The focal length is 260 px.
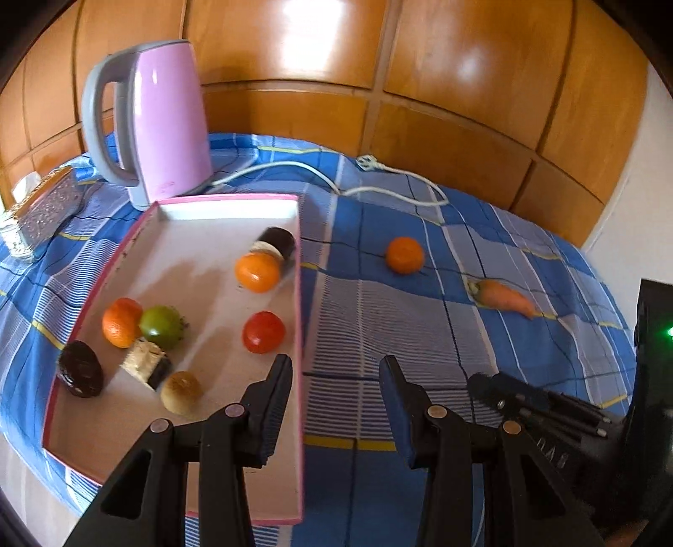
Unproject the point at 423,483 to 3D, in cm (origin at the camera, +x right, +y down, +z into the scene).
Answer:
(5.9, 12.6, 12.8)

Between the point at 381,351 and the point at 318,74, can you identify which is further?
the point at 318,74

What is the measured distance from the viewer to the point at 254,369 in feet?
0.550

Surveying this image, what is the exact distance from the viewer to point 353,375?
179mm

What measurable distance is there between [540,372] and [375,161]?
0.442 meters

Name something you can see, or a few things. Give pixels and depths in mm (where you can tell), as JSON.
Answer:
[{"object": "white cord", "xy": [390, 192]}, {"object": "pink kettle", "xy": [168, 122], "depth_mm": 216}, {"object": "blue checked cloth", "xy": [366, 319], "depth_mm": 218}, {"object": "green fruit", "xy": [162, 326], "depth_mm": 148}, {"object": "red tomato", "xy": [263, 332], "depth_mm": 165}, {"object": "pink-rimmed tray", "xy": [295, 319]}]

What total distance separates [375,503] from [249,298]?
0.598ft

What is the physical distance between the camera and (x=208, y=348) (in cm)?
17.2

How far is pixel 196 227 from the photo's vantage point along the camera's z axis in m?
0.264

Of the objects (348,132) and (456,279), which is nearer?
(456,279)

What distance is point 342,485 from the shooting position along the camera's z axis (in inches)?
4.90

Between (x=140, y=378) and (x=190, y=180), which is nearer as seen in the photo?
(x=140, y=378)

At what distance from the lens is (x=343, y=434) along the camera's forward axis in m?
0.148

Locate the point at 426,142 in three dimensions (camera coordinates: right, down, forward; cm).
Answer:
(18.2, -29.2, 42.0)

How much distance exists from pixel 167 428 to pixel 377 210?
32.3 centimetres

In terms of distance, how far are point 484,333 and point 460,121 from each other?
0.412m

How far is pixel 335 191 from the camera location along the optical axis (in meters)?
0.368

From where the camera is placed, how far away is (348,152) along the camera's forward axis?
1.478 feet
